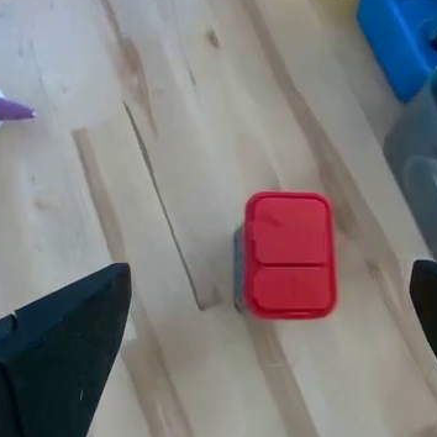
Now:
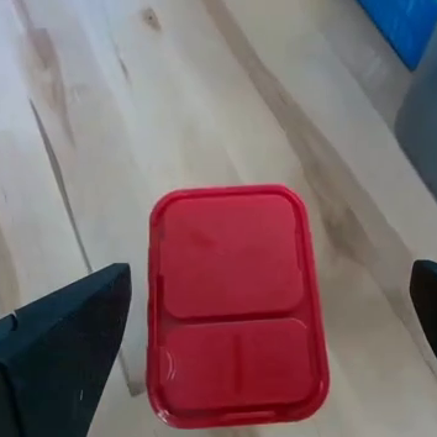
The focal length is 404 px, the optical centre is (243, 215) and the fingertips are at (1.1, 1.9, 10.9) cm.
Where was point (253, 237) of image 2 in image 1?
[304, 224]
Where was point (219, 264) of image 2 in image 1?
[285, 237]
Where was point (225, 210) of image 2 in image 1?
[290, 207]
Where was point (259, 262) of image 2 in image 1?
[306, 238]
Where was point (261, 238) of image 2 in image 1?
[308, 225]
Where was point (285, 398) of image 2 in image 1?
[316, 306]
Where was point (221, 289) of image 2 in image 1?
[285, 250]
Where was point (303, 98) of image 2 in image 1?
[321, 115]
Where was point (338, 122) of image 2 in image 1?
[345, 136]
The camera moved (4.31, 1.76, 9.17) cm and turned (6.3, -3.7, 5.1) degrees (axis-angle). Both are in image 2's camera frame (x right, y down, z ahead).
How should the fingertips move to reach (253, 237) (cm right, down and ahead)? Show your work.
In image 1: (304, 224)
Lens distortion: small
Without the rotation = (304, 224) rotated by (-6.3, 3.7, -5.1) degrees = (334, 262)
Disparity in x = 334 - 253 = 81 px
Pixels from centre = 334 - 243 = 91 px
Depth = (focal length * move right - pixels from centre * move ahead) / disparity = (404 * 4.31 - 91 * 9.17) / 81 = (1741.24 - 834.47) / 81 = 906.77 / 81 = 11.2 cm
Right of the camera = (x - centre x) * depth / focal length = (253 - 243) * 11.2 / 404 = 0.3 cm
Down from the camera = (y - centre y) * depth / focal length = (237 - 215) * 11.2 / 404 = 0.6 cm
Offset = (right, down, depth) - fingertips = (0.3, 0.6, 11.2) - (1.1, 1.9, 10.9) = (-0.8, -1.3, 0.3) cm
Between the fingers? maybe
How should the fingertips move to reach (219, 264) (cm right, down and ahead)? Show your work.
In image 1: (285, 237)
Lens distortion: small
Without the rotation = (285, 237) rotated by (-6.3, 3.7, -5.1) degrees = (316, 277)
Disparity in x = 316 - 219 = 97 px
Pixels from centre = 316 - 243 = 73 px
Depth = (focal length * move right - pixels from centre * move ahead) / disparity = (404 * 4.31 - 73 * 9.17) / 97 = (1741.24 - 669.41) / 97 = 1071.83 / 97 = 11.0 cm
Right of the camera = (x - centre x) * depth / focal length = (219 - 243) * 11.0 / 404 = -0.7 cm
Down from the camera = (y - centre y) * depth / focal length = (264 - 215) * 11.0 / 404 = 1.3 cm
Offset = (right, down, depth) - fingertips = (-0.7, 1.3, 11.0) - (1.1, 1.9, 10.9) = (-1.8, -0.6, 0.1) cm
Between the fingers? yes
